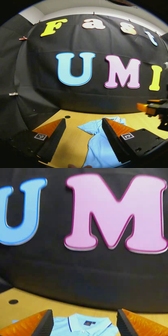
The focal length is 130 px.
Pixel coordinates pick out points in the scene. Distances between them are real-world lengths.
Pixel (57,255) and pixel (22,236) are sixteen centimetres apart.
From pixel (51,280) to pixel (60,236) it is twenty-three centimetres.
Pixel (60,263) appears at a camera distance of forty-nine centimetres.
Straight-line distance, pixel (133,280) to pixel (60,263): twenty-eight centimetres.
